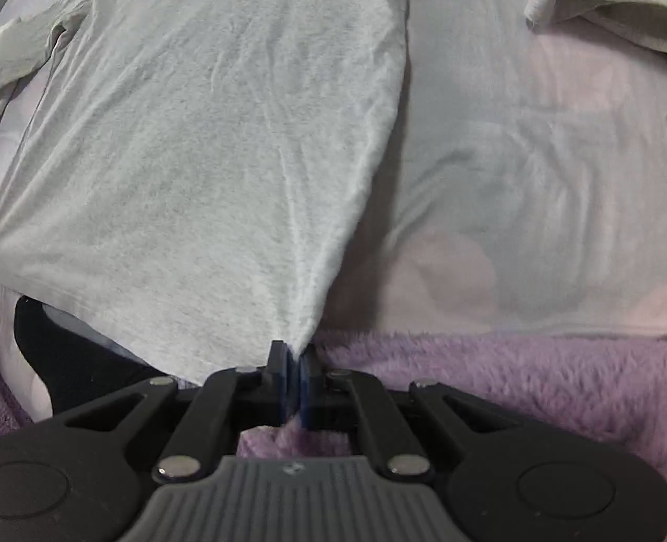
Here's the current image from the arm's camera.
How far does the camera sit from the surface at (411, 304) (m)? 0.186 m
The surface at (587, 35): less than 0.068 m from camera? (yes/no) no
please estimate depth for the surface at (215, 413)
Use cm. 7.3 cm
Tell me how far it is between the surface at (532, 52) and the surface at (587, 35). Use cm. 4.2 cm
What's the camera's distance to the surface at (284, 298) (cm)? 19.9 cm
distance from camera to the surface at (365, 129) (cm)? 19.9 cm
